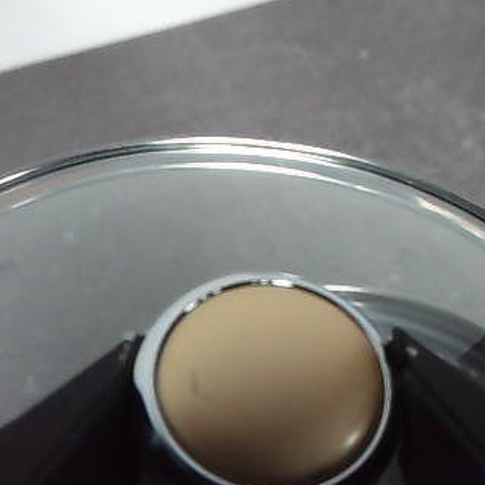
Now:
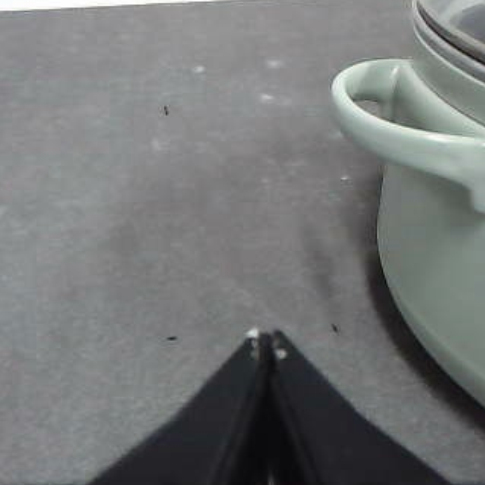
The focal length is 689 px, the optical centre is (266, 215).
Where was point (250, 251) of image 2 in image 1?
out of view
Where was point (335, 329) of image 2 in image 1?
out of view
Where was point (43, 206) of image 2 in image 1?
out of view
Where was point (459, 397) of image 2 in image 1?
out of view
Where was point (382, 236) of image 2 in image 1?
out of view
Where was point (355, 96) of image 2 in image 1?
out of view
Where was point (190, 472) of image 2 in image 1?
on the gripper
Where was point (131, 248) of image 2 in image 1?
out of view
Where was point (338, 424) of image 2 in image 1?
on the gripper
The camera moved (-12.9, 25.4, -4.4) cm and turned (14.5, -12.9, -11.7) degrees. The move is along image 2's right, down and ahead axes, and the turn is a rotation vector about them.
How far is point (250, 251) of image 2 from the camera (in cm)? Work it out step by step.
In image 1: out of view, so can't triangulate
Estimated depth: about 35.9 cm
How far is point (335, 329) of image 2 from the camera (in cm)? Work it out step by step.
In image 1: out of view, so can't triangulate
Estimated depth: about 30.9 cm
